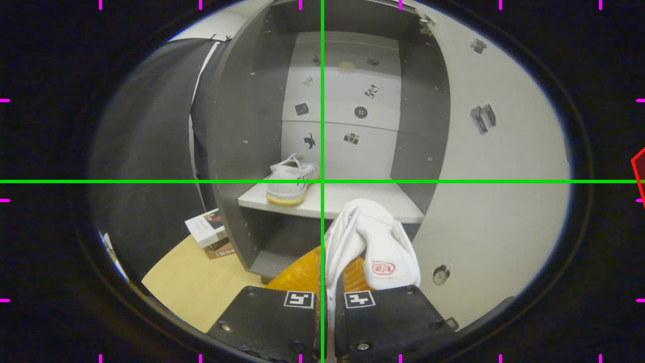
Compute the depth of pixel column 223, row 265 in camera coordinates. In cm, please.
40.2 cm

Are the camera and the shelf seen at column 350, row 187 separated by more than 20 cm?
yes

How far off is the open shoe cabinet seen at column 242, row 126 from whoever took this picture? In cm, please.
25.7 cm

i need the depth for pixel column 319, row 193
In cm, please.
31.9 cm

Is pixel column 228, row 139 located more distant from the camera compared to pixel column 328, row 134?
no

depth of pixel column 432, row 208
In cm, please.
23.1 cm

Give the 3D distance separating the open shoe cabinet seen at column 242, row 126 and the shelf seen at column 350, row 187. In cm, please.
27.6 cm

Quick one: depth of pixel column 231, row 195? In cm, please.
26.0 cm

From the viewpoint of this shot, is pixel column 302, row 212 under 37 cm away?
yes

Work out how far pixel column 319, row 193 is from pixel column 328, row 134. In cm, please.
22.3 cm

